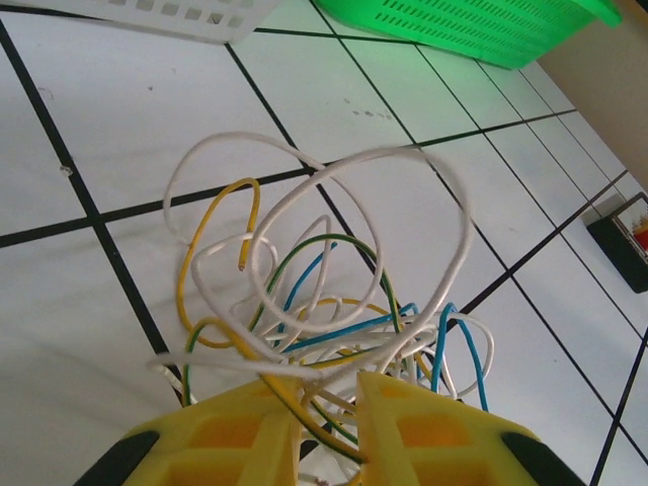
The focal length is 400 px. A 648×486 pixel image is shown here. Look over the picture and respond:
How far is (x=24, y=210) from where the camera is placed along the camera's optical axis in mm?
124

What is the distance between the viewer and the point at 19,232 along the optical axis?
120 millimetres

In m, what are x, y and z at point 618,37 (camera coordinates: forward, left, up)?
(0.526, -0.392, 0.275)

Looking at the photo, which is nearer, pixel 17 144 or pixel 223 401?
pixel 223 401

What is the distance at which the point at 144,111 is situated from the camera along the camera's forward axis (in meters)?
0.17

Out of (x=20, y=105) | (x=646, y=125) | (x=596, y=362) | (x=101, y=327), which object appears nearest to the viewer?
(x=101, y=327)

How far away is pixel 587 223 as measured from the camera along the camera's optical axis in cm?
35.0

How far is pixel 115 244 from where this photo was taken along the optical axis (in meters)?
0.13

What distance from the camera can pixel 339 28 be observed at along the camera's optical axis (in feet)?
0.95

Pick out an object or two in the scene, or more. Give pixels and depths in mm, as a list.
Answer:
- tabletop (101,123): 153 mm

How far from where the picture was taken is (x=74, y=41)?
16.5cm

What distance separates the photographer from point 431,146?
0.901 feet

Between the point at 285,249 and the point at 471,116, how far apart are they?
24.5 centimetres

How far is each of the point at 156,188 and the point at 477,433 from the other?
134 millimetres

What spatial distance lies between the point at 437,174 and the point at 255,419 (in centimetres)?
22.1

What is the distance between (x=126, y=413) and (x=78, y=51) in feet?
0.48

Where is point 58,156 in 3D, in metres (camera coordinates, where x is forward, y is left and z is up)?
(0.138, 0.092, 0.031)

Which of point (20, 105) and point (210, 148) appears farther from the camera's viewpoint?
point (210, 148)
